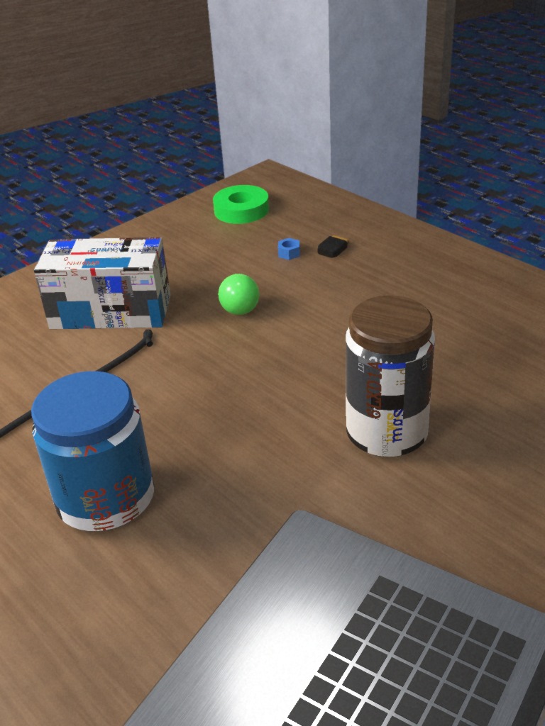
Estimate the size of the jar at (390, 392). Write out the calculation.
Actual span ≈ 13.8 cm
Edges: (390, 296), (390, 456)
Span in pixels = 456 − 296 = 160 px
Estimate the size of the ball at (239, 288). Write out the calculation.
Actual span ≈ 4.3 cm
Edges: (239, 274), (239, 314)
Span in pixels = 314 − 274 = 40 px
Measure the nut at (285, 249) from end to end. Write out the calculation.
Actual span ≈ 2.5 cm
Edges: (278, 249), (299, 249)
Span in pixels = 299 − 278 = 21 px
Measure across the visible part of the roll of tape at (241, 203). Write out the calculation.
Actual span ≈ 7.0 cm
Edges: (213, 206), (268, 201)
Span in pixels = √((268 − 213)² + (206 − 201)²) = 55 px
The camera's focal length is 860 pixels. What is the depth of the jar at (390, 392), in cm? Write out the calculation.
Depth = focal length × actual span ÷ span in pixels = 860 × 13.8 ÷ 160 = 74.2 cm
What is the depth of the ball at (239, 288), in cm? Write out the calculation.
Depth = focal length × actual span ÷ span in pixels = 860 × 4.3 ÷ 40 = 92.5 cm
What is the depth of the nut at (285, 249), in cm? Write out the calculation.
Depth = focal length × actual span ÷ span in pixels = 860 × 2.5 ÷ 21 = 102.4 cm
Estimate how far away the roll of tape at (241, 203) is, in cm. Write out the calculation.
Depth = focal length × actual span ÷ span in pixels = 860 × 7.0 ÷ 55 = 109.5 cm
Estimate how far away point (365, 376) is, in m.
0.700
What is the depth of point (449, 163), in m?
2.830
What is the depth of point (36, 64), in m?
3.171
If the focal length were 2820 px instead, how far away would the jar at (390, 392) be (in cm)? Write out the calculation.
Depth = focal length × actual span ÷ span in pixels = 2820 × 13.8 ÷ 160 = 243.2 cm
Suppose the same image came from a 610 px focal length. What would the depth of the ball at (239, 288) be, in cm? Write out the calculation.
Depth = focal length × actual span ÷ span in pixels = 610 × 4.3 ÷ 40 = 65.6 cm
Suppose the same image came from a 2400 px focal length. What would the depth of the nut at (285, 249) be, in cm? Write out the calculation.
Depth = focal length × actual span ÷ span in pixels = 2400 × 2.5 ÷ 21 = 285.7 cm
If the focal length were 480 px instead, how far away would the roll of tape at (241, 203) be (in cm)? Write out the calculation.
Depth = focal length × actual span ÷ span in pixels = 480 × 7.0 ÷ 55 = 61.1 cm
